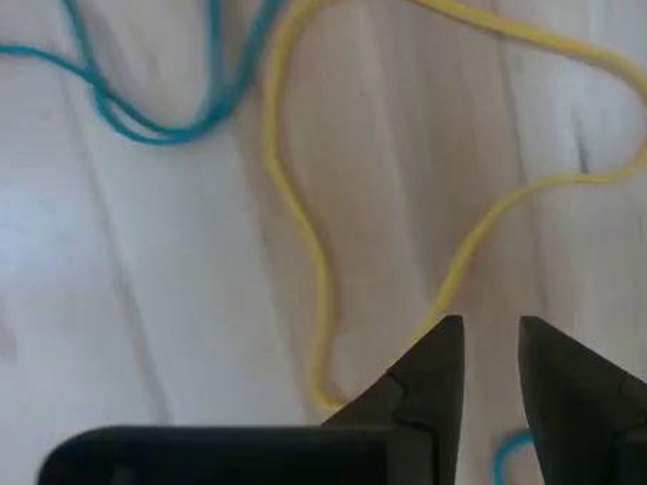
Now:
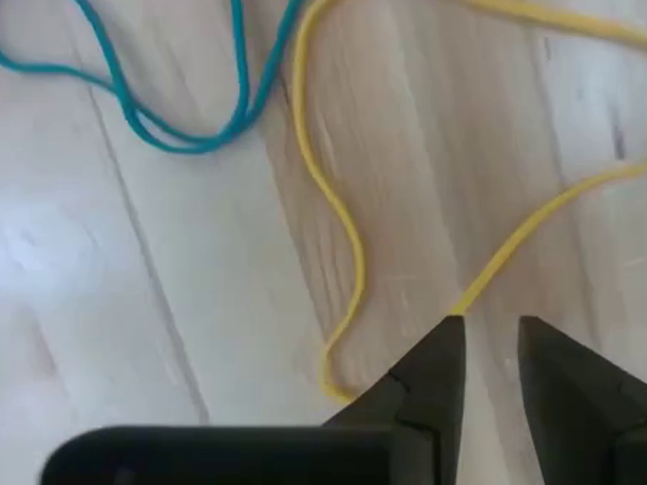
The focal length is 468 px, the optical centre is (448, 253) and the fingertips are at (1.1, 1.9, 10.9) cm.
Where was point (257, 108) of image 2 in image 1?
[230, 103]
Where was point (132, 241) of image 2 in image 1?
[99, 229]
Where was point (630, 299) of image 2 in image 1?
[586, 308]
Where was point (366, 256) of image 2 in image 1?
[328, 259]
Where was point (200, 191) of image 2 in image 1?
[169, 181]
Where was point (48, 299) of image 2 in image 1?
[12, 284]
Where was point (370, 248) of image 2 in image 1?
[332, 252]
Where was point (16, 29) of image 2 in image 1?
out of view
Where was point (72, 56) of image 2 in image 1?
[48, 44]
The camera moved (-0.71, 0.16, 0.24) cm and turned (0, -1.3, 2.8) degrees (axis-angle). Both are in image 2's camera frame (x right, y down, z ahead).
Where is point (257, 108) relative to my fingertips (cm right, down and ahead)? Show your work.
Match in image 1: (230, 103)
Lens distortion: small
With the camera's turn undone = (230, 103) rotated by (0, 1.3, -2.8) degrees = (236, 115)
Shift in x = 236 − 257 = -21 px
Pixels from centre = 236 − 448 = -212 px
Depth = (focal length × move right − pixels from centre × move ahead) / shift = (468 × (-0.71) − (-212) × 0.24) / (-21) = (-332.28 − (-50.88)) / (-21) = -281.4 / (-21) = 13.4 cm
Right of the camera = (x − centre x) × depth / focal length = (257 − 448) × 13.4 / 468 = -5.5 cm
Down from the camera = (y − centre y) × depth / focal length = (108 − 253) × 13.4 / 468 = -4.2 cm
From the fingertips = (right, down, depth) − fingertips = (-5.5, -4.2, 13.4) − (1.1, 1.9, 10.9) = (-6.6, -6.1, 2.5) cm
If I closed now, would that point be between the fingertips? no
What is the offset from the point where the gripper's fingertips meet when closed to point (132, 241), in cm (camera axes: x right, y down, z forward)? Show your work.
Match in image 1: (99, 229)
Lens distortion: small
With the camera's turn undone = (99, 229) rotated by (0, 1.3, -2.8) degrees = (115, 246)
Shift in x = 115 − 132 = -17 px
Pixels from centre = 115 − 448 = -333 px
Depth = (focal length × move right − pixels from centre × move ahead) / shift = (468 × (-0.71) − (-333) × 0.24) / (-17) = (-332.28 − (-79.92)) / (-17) = -252.36 / (-17) = 14.8 cm
Right of the camera = (x − centre x) × depth / focal length = (132 − 448) × 14.8 / 468 = -10.0 cm
Down from the camera = (y − centre y) × depth / focal length = (241 − 253) × 14.8 / 468 = -0.4 cm
From the fingertips = (right, down, depth) − fingertips = (-10.0, -0.4, 14.8) − (1.1, 1.9, 10.9) = (-11.1, -2.3, 3.9) cm
If I closed now, would that point be between the fingertips? no
